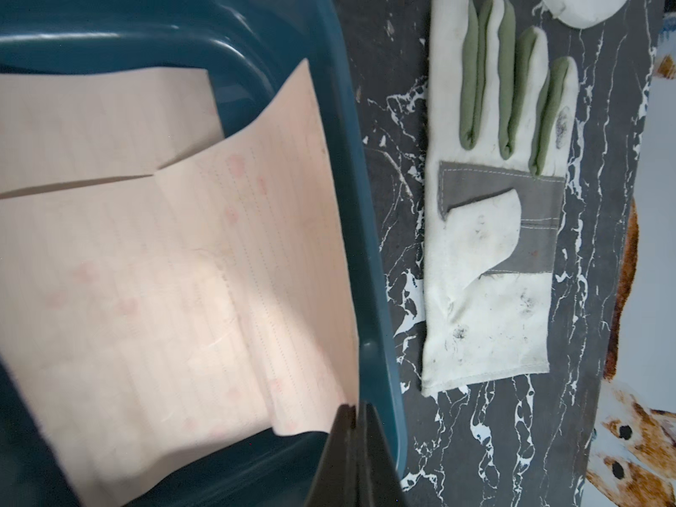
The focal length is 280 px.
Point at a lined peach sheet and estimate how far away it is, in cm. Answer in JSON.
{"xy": [160, 294], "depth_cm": 13.3}
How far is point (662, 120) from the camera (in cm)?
31.4
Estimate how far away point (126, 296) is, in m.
0.129
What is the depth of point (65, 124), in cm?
11.6
